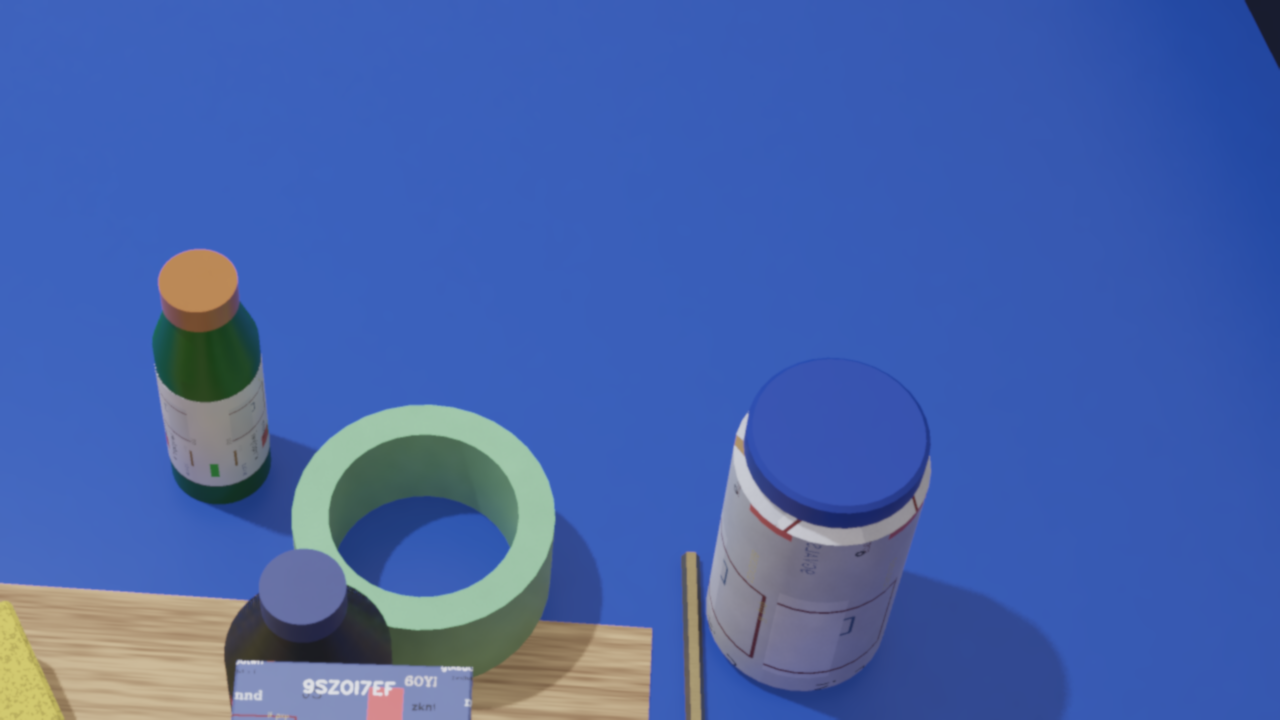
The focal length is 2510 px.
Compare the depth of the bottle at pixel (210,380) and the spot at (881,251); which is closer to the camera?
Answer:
bottle at pixel (210,380)
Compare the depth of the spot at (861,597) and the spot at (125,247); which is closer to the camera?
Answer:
spot at (861,597)
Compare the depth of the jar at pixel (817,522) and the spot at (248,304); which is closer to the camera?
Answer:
jar at pixel (817,522)
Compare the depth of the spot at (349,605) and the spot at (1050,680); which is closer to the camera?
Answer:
spot at (349,605)
